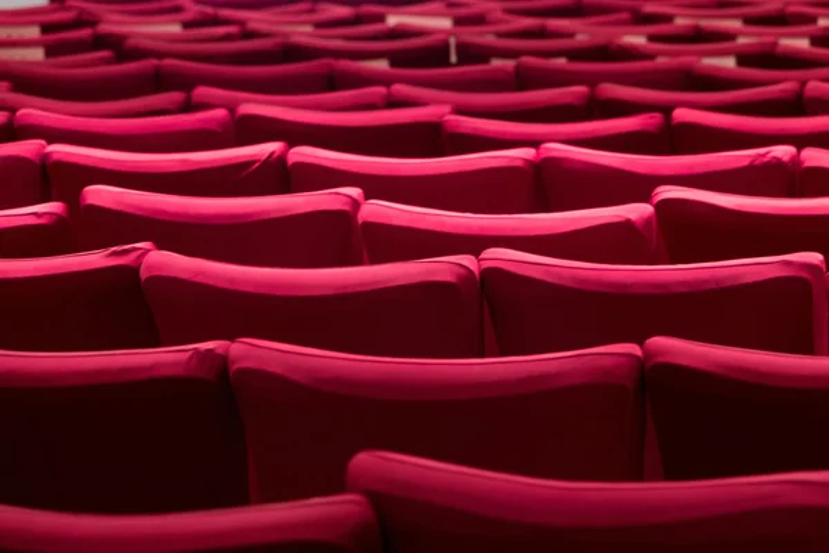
> From this vantage point, how far off is the crimson cushion at (x=445, y=402)? Use metres. Round it. Reply in plain English.
Close to 2.0 meters.
